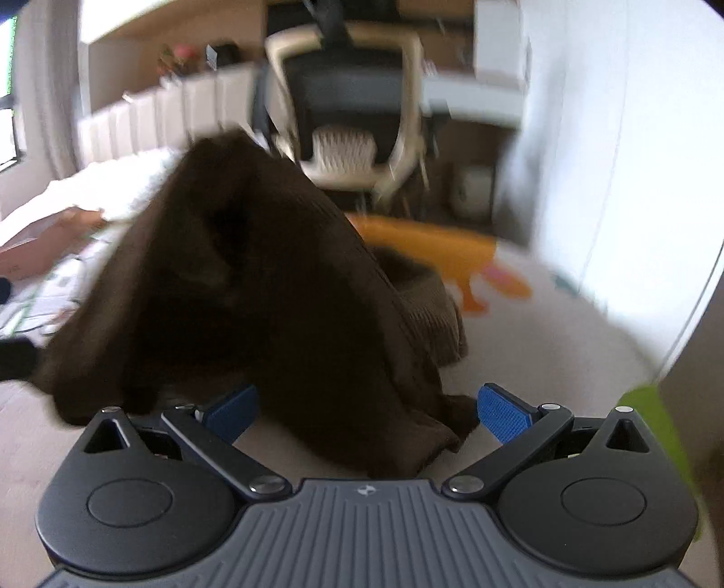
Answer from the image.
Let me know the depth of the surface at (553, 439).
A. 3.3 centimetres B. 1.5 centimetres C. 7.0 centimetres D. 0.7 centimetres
C
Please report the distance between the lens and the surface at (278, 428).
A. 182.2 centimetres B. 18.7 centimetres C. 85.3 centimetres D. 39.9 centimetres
B
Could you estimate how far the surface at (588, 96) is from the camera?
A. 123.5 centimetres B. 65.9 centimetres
B
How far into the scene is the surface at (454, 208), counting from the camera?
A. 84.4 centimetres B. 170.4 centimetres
B
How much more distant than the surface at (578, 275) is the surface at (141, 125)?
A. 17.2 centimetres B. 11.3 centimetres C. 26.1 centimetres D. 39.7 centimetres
D
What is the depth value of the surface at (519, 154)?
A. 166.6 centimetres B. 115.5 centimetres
B
